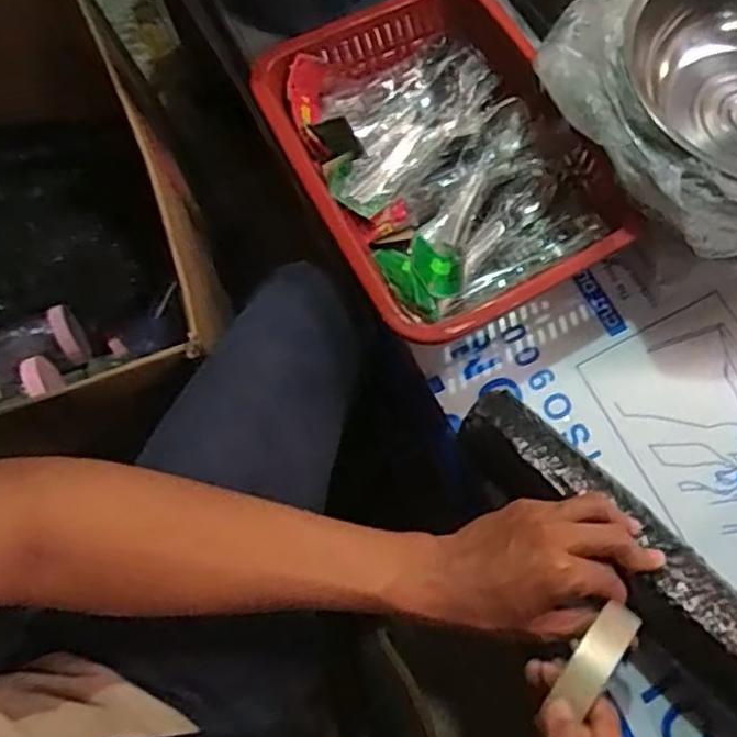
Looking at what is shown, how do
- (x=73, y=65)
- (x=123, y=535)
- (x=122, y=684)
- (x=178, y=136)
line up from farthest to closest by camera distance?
(x=178, y=136) → (x=73, y=65) → (x=122, y=684) → (x=123, y=535)

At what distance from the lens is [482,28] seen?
28.26 inches

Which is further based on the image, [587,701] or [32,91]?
[32,91]

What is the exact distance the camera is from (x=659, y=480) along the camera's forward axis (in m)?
0.607

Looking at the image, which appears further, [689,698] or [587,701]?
[689,698]

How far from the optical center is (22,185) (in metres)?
1.281

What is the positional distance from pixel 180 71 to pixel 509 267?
907 mm

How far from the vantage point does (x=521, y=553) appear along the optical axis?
1.617ft

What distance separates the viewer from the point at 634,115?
0.550 metres

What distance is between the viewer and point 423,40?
0.727 metres

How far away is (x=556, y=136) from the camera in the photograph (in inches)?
25.55

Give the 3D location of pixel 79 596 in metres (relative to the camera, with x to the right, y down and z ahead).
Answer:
(-0.144, 0.116, 0.438)

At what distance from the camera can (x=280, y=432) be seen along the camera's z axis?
0.662 m

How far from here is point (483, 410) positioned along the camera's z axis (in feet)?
1.878

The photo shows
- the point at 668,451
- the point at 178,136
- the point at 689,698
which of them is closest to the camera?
the point at 689,698

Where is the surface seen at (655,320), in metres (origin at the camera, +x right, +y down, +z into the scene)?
(0.269, -0.045, 0.651)

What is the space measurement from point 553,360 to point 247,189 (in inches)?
30.26

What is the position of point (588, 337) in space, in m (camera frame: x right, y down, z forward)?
(0.205, -0.029, 0.655)

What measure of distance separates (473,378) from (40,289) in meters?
0.800

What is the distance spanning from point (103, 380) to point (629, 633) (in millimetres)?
483

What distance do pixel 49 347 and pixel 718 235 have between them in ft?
3.060

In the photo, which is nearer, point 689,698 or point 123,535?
point 123,535

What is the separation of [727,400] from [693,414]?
35mm
